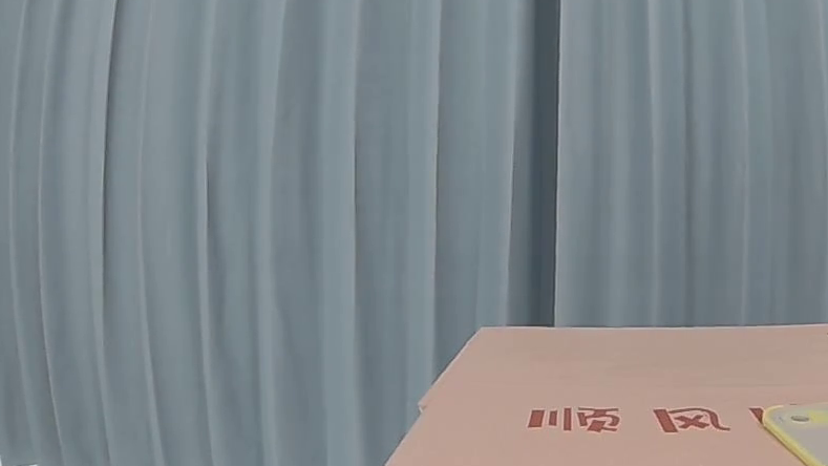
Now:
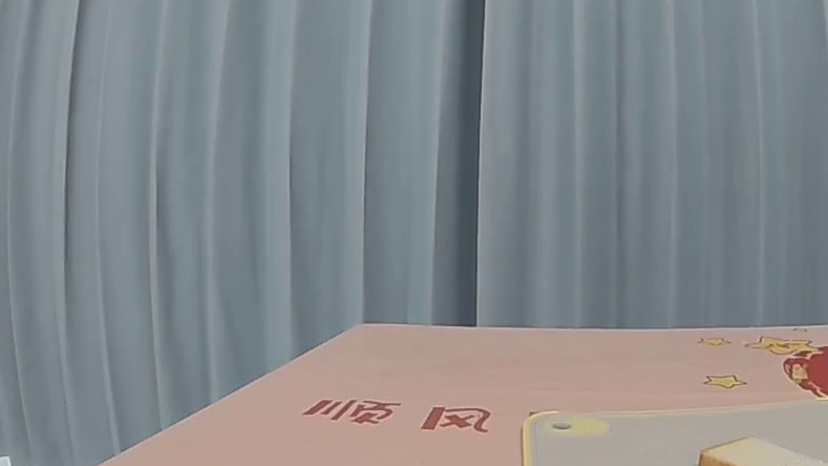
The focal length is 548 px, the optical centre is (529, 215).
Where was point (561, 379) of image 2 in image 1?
[743, 376]
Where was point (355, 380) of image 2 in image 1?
[540, 386]
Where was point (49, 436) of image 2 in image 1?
[83, 443]
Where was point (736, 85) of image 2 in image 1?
[801, 88]
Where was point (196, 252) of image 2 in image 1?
[250, 254]
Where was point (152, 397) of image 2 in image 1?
[200, 402]
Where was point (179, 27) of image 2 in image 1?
[230, 20]
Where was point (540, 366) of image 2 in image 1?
[710, 365]
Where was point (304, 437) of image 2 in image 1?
[556, 453]
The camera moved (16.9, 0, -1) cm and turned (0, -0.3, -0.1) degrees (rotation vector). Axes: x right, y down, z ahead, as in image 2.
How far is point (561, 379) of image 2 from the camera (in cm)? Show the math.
In image 1: (743, 376)
Lens distortion: too large to triangulate
Depth by eye ≈ 48.1 cm
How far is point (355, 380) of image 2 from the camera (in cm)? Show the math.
In image 1: (540, 386)
Lens distortion: too large to triangulate
Depth by eye ≈ 46.6 cm
